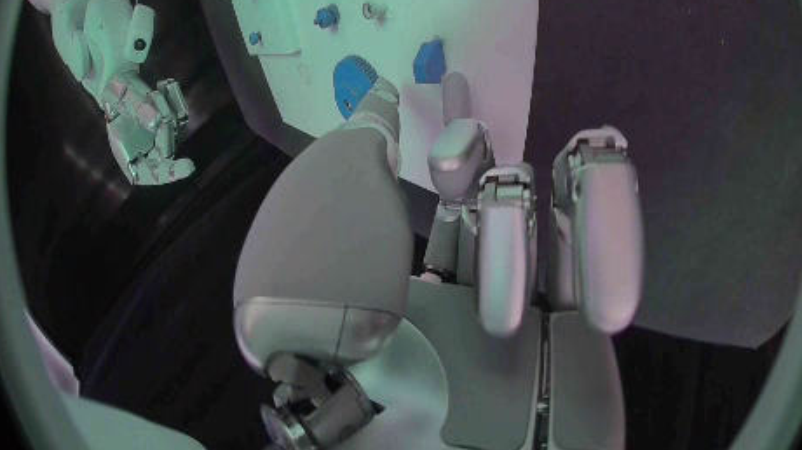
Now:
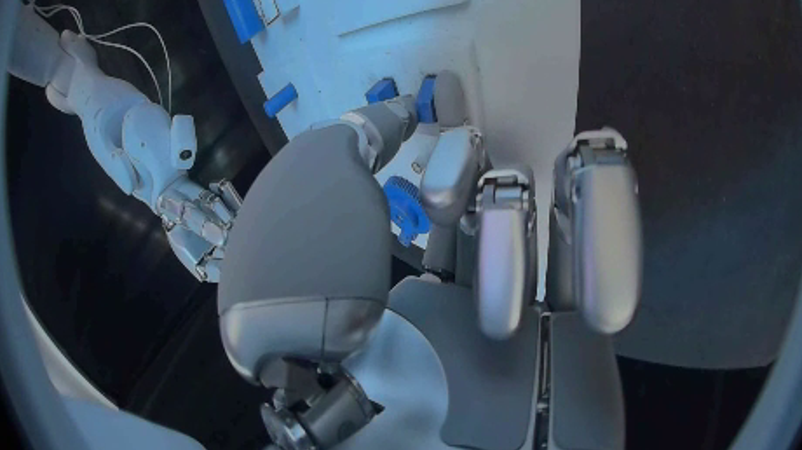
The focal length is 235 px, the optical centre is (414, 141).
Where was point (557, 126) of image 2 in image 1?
out of view
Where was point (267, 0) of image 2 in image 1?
out of view
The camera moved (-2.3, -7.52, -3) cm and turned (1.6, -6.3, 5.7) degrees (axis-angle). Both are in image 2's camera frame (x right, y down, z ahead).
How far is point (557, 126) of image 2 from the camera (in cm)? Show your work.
In image 1: out of view, so can't triangulate
Estimated depth ≈ 11.0 cm
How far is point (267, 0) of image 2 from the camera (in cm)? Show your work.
In image 1: out of view, so can't triangulate
Estimated depth ≈ 17.0 cm
